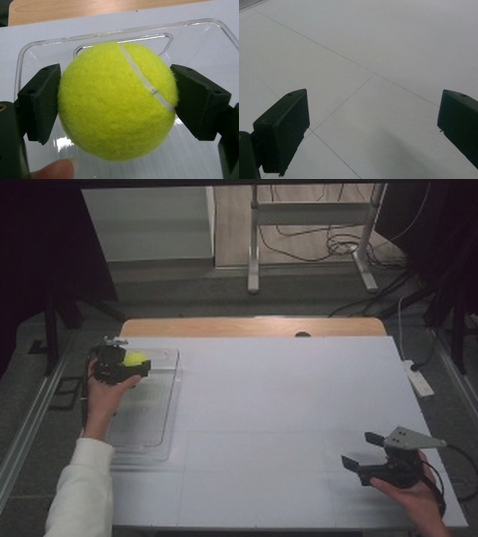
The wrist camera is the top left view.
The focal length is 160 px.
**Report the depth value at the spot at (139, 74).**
About 62mm.

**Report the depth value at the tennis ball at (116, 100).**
About 59mm.

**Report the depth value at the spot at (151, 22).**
About 236mm.

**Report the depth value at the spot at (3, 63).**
About 184mm.

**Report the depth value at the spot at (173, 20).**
About 243mm.

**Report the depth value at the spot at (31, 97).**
About 66mm.

